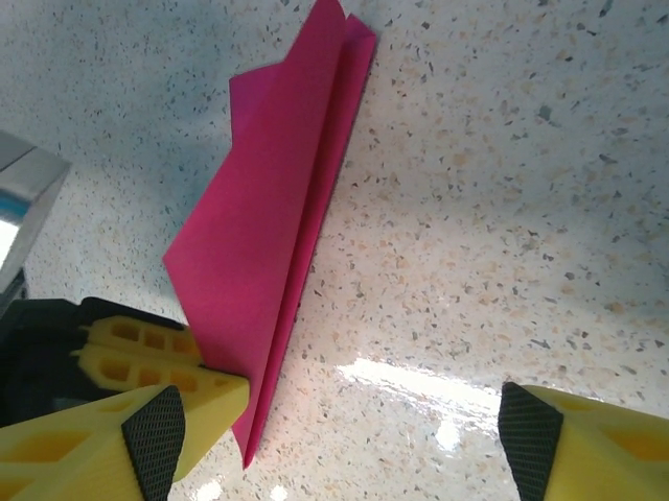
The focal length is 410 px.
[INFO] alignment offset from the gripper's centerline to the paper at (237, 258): Left by 3.5 cm, up by 0.9 cm.
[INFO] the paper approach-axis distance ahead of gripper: 5.6 cm.
